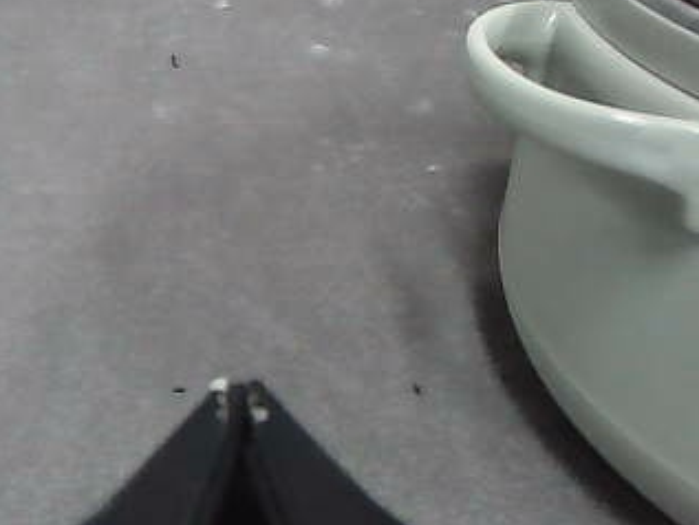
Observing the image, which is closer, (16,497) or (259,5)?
(16,497)

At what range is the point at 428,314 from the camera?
1.134 ft

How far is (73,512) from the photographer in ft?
0.873

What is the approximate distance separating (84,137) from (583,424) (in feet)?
0.840

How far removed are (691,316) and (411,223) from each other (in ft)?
0.570

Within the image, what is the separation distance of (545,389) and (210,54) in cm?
27.3

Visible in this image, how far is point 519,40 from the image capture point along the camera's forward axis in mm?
239

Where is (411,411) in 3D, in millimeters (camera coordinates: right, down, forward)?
(18, 45, 308)

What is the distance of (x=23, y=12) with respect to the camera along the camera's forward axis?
0.543 meters

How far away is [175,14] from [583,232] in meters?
0.360

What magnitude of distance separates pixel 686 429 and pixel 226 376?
5.39 inches

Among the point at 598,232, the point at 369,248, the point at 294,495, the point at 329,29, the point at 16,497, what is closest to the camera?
the point at 294,495

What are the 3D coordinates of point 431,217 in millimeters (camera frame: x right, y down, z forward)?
(32, -18, 395)

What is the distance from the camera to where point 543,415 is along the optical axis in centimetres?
31.0

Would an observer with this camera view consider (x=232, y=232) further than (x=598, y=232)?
Yes

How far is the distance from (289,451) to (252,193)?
299 millimetres

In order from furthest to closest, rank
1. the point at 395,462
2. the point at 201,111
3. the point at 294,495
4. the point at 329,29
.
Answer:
1. the point at 329,29
2. the point at 201,111
3. the point at 395,462
4. the point at 294,495

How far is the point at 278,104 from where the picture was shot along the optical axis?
0.466 metres

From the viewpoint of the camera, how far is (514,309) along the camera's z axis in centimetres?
29.9

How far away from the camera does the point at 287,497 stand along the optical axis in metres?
0.098

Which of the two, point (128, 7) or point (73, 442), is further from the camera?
point (128, 7)

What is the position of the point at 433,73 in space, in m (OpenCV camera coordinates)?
(0.041, -0.094, 0.501)

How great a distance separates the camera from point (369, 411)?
0.306 m
